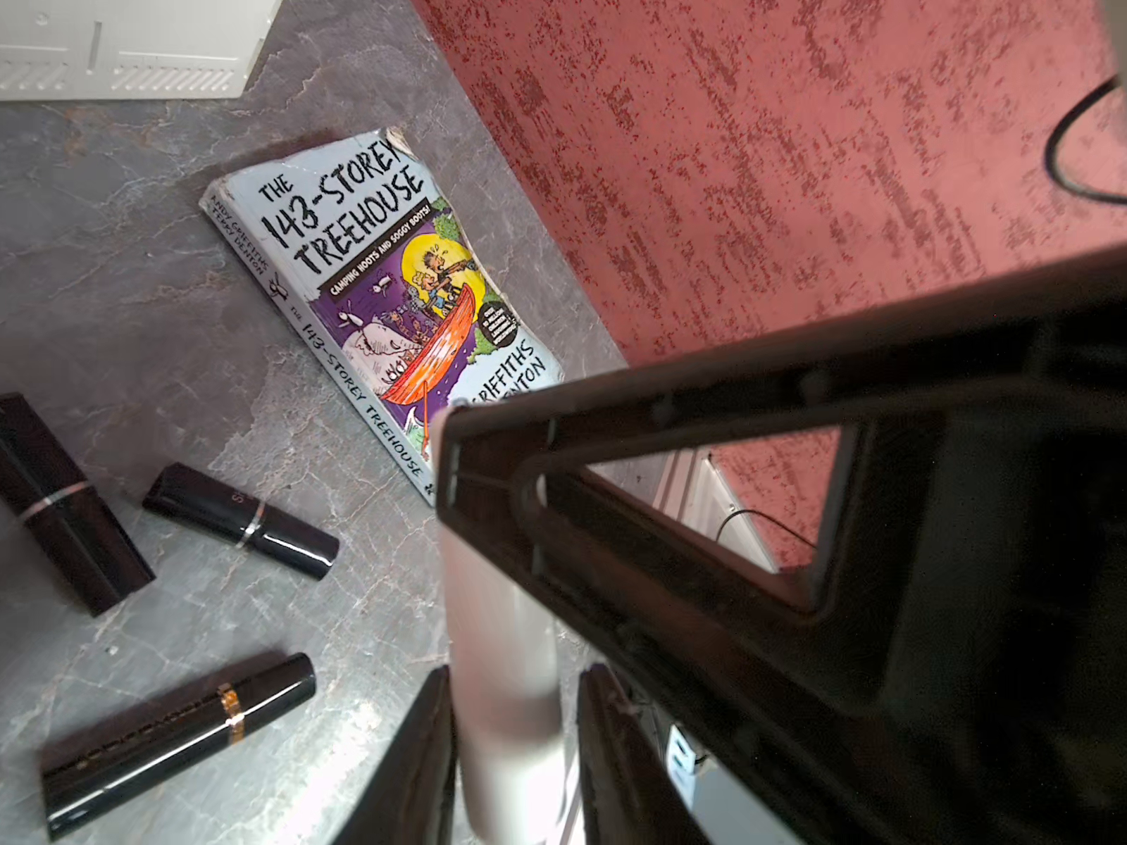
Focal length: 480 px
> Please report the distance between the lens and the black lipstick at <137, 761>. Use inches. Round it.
approx. 6 inches
